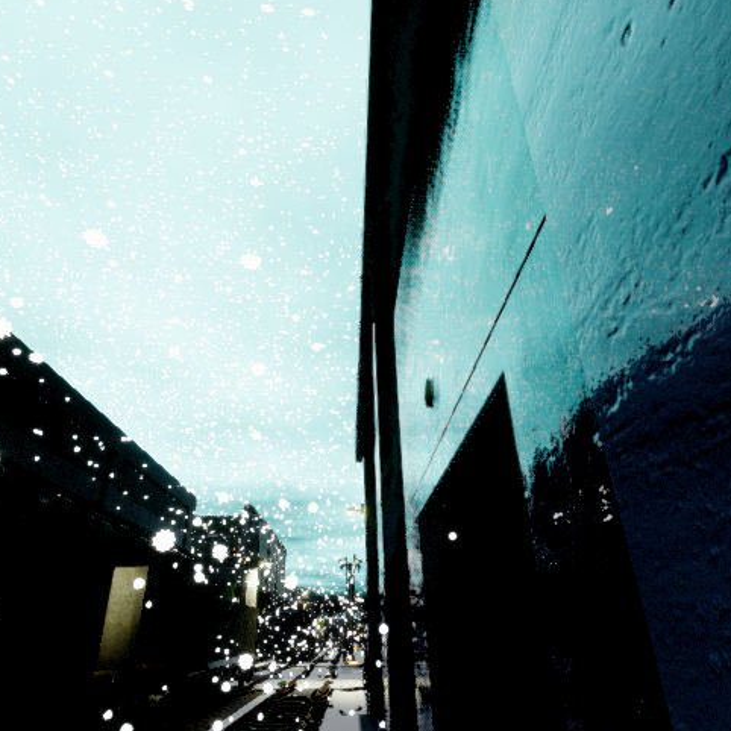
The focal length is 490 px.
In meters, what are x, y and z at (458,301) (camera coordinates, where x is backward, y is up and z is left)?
(-5.34, 0.67, -1.00)

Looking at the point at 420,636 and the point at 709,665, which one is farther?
the point at 420,636

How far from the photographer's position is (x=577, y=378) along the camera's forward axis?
2.59 metres

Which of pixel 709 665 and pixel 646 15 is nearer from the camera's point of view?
pixel 709 665

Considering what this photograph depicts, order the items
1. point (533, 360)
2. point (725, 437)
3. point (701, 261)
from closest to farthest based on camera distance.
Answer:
point (725, 437) → point (701, 261) → point (533, 360)

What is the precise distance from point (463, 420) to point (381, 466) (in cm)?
585

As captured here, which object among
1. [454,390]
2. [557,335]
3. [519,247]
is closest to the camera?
[557,335]

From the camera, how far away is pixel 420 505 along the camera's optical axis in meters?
7.95

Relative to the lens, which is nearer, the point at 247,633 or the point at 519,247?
the point at 519,247

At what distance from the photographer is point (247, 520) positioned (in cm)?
5193

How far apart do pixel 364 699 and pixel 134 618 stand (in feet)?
39.8

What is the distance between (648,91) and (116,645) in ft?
62.1

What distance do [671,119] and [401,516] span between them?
9.71 metres

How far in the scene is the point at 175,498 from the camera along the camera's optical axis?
90.4 feet

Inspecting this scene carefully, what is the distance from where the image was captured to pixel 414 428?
869 cm

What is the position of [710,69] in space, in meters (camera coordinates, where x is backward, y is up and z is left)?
(-1.01, 0.57, -0.67)

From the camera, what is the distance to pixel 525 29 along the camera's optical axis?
6.69 feet

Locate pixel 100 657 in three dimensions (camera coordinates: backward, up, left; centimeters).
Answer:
(-1466, -942, 851)

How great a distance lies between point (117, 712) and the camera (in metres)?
10.4

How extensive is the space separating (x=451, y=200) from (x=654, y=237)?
4862 millimetres

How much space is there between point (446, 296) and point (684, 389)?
5.02 meters

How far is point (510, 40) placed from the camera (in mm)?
2219

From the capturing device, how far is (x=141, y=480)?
23.6m
